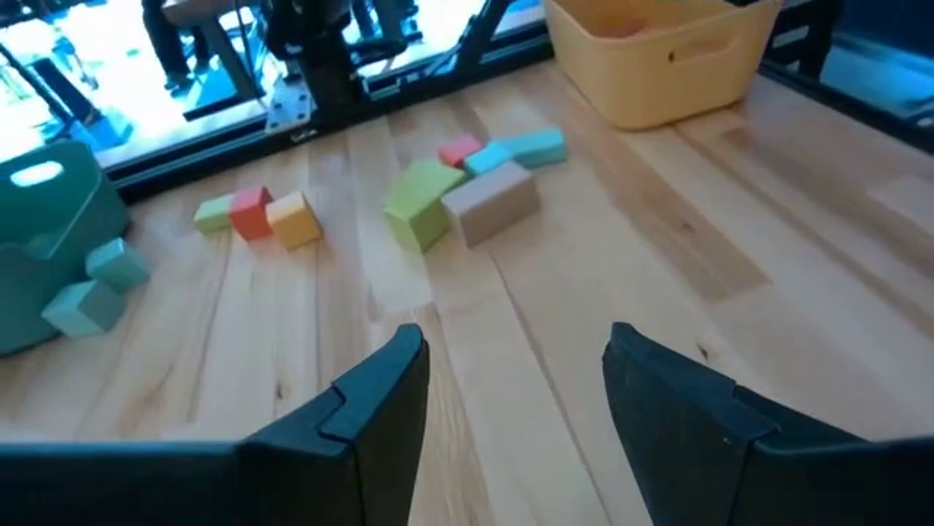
Hey, quick one: is the red block at pixel (248, 209) or the blue block at pixel (536, 148) farther from the gripper's fingertips?
The red block

quick one: does the teal block at pixel (82, 313) have to move left or right to line up with the gripper?
Right

Which direction, right or left, gets the beige block at pixel (491, 202) over to the red block at pixel (248, 209)?
Left

In the image, should the teal block at pixel (82, 313) move up or down to reach the red block at pixel (248, 209)?
Up

